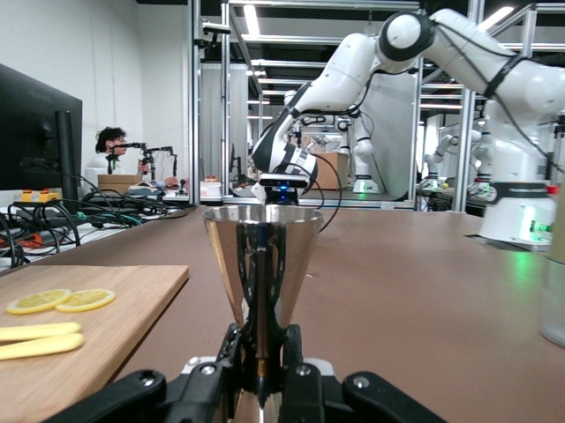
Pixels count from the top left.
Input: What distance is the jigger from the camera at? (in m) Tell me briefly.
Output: Relative to the camera, the jigger sits at a depth of 0.115 m.
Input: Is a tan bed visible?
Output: Nope
